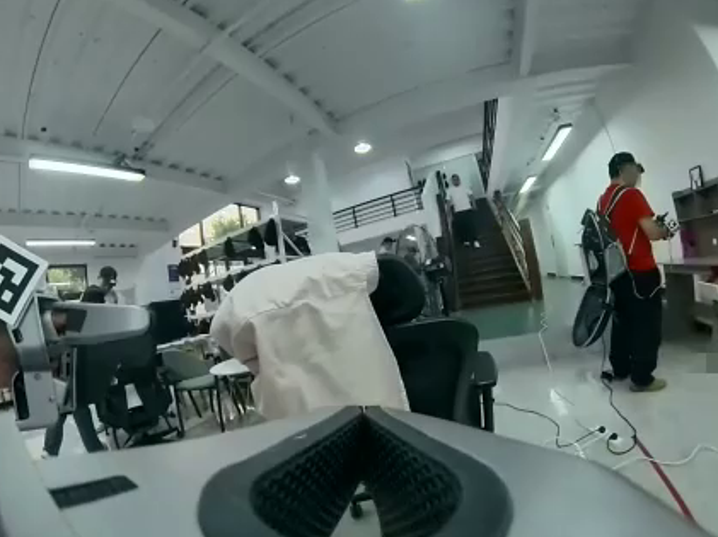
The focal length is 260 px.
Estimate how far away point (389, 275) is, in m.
0.491
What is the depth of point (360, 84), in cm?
212.2
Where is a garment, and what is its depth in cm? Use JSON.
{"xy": [304, 326], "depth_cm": 36.6}
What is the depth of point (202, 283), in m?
2.884
